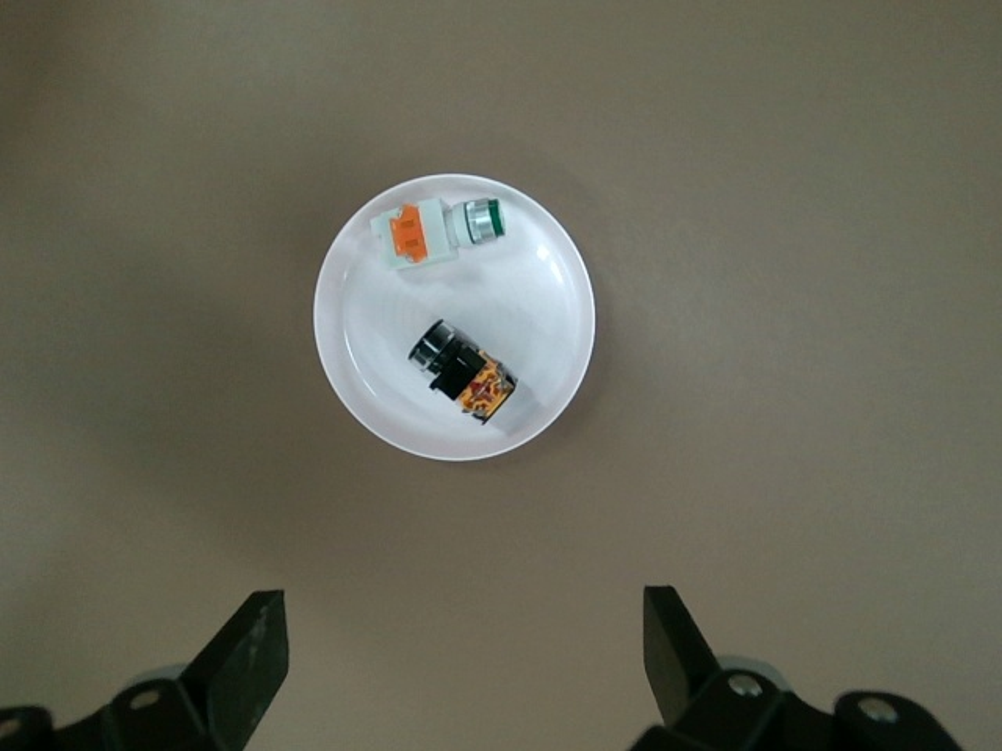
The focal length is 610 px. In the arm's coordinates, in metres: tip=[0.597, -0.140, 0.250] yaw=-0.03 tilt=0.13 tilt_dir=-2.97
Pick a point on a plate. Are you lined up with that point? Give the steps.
Plate: at (517, 290)
Spot straight below the gripper: (532, 416)
Gap right in the image ~ -0.010 m
Gap up in the image ~ 0.084 m
Image right, in the arm's axes = (cos(yaw), sin(yaw)) = (cos(-0.03), sin(-0.03)) = (1.000, -0.030)
Image up, in the arm's axes = (-sin(yaw), cos(yaw)) = (0.030, 1.000)
Move = gap right * image right + gap up * image up = -0.010 * (1.000, -0.030) + 0.084 * (0.030, 1.000) = (-0.007, 0.084) m
Target = tip + move = (0.597, -0.140) + (-0.007, 0.084) = (0.590, -0.056) m
Length of the move = sqrt((-0.007)**2 + 0.084**2) = 0.084 m
Lined up (within 0.02 m)? 0.084 >= 0.02, so no
